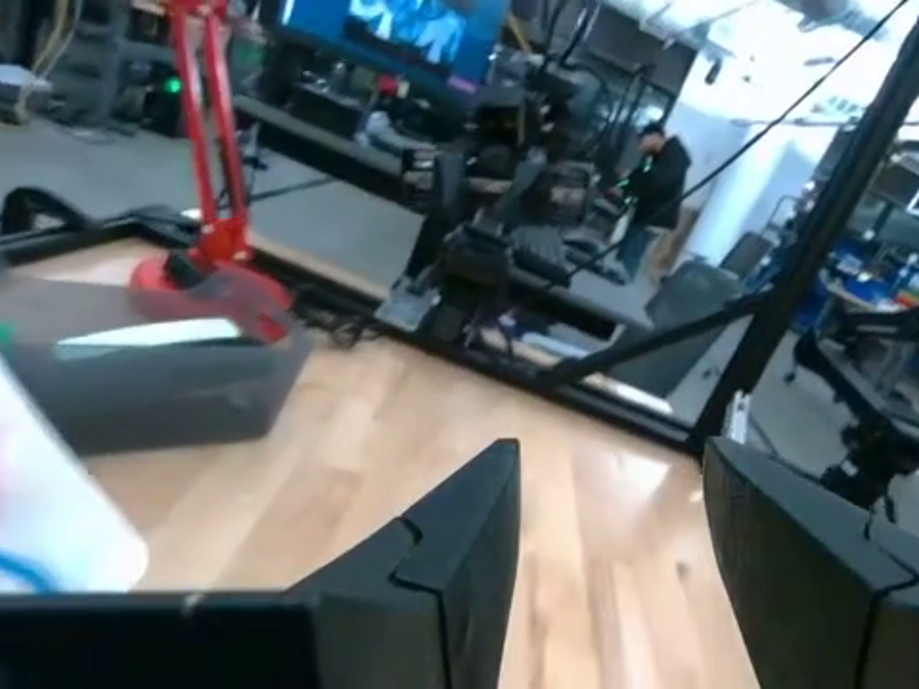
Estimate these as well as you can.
Operator: what sideways move puts the gripper in line with the white bin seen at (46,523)?
Robot: left by 0.230 meters
Operator: What's the depth of the white bin in this frame?
Robot: 0.266 meters
